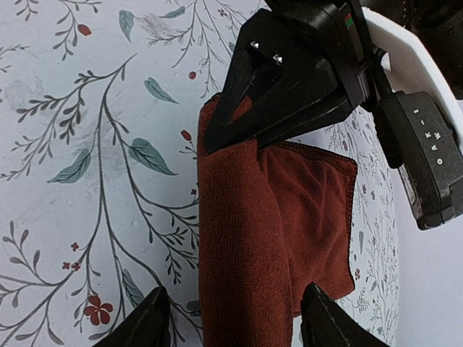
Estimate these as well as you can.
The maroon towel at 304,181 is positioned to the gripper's right.
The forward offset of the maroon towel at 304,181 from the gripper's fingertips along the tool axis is 113 millimetres.
